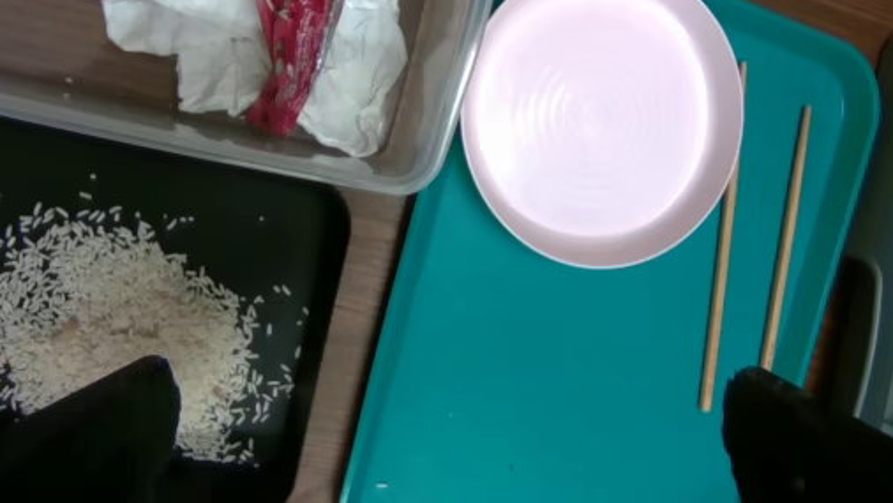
Input: how far left-right is the black tray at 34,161 relative to the hand
A. left 9 inches B. right 9 inches
Output: A. left 9 inches
Input: What distance is the wooden chopstick at 807,112 from the robot's fingertips?
A. 101 inches B. 16 inches C. 29 inches D. 55 inches
Output: B. 16 inches
Input: Suppose you drive the end effector forward by 3.7 inches. Would you still come up short of the black tray?
A. No B. Yes
Output: B. Yes
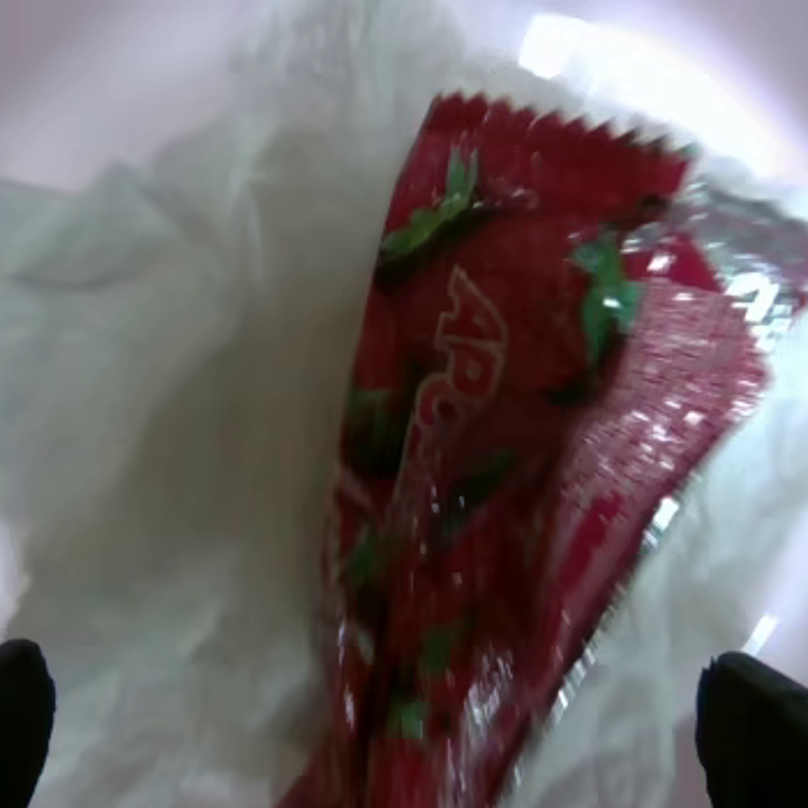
Input: how far left-right is the white napkin at 86,345 relative to the hand
A. left 2 inches B. right 2 inches
Output: A. left 2 inches
Input: Suppose you drive the end effector forward by 0.9 inches. Would you still come up short of the white napkin at 86,345?
A. No B. Yes
Output: B. Yes
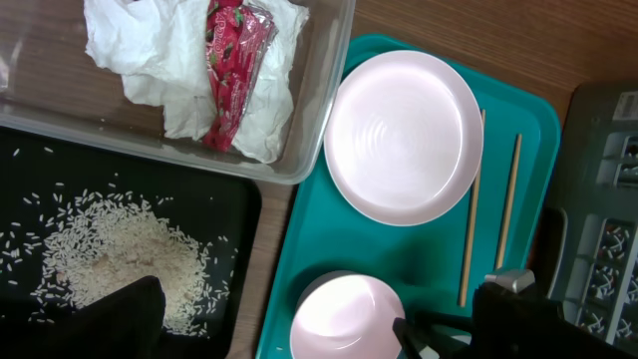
Input: how far left-right is the black tray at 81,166 relative to the hand
A. right 9 inches B. left 9 inches
Output: B. left 9 inches
Input: Suppose you drive the end effector forward by 4 inches. Would you still come up short of the black tray?
A. Yes B. No
Output: A. Yes
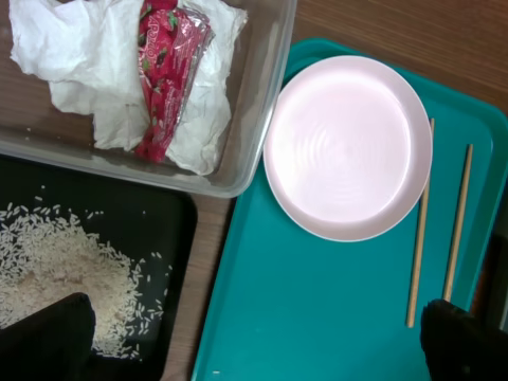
Input: how far left-right is the black tray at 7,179 relative to the hand
A. right 9 inches B. left 9 inches
Output: B. left 9 inches
Input: Suppose you drive the end effector forward by 6 inches. Would you still come up short of the wooden chopstick at 468,152?
A. No B. Yes
Output: B. Yes
